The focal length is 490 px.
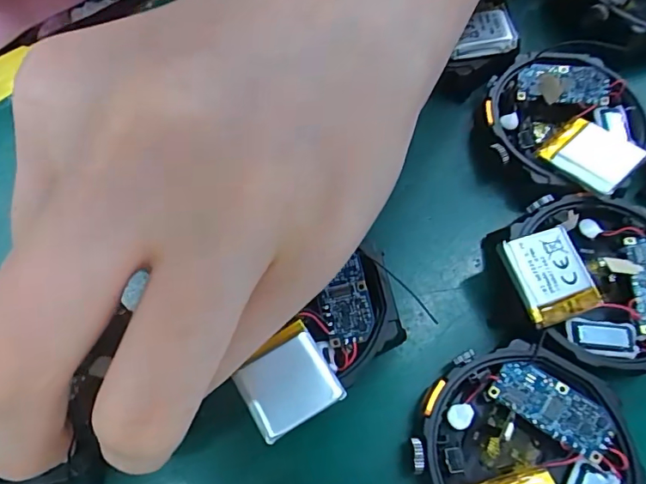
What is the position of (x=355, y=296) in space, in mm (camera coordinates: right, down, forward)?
(8, 14, 128)

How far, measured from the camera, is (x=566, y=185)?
0.476 feet

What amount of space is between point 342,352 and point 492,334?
0.04 m

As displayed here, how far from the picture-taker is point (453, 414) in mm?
121

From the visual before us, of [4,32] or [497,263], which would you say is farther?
[4,32]

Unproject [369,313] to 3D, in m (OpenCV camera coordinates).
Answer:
(0.012, 0.018, 0.125)

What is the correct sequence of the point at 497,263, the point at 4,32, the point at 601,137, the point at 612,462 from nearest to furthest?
the point at 612,462 < the point at 497,263 < the point at 601,137 < the point at 4,32

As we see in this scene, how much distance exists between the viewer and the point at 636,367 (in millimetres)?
124

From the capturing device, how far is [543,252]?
0.13 metres

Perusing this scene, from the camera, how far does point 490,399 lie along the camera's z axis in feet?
0.41

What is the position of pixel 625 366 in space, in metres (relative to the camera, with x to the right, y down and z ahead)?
(0.074, 0.030, 0.124)

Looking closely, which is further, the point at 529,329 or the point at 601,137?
the point at 601,137

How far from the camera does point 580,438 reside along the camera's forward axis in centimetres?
11.8

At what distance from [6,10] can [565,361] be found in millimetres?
343

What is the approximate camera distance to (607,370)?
0.401 feet

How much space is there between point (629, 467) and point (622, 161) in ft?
0.27

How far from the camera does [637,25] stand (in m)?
0.17

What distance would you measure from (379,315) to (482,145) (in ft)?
0.22

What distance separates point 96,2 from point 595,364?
32.2cm

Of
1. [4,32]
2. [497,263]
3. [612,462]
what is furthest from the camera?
[4,32]

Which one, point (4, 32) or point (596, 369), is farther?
point (4, 32)

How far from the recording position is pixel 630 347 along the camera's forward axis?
129mm

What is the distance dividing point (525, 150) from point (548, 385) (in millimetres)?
68
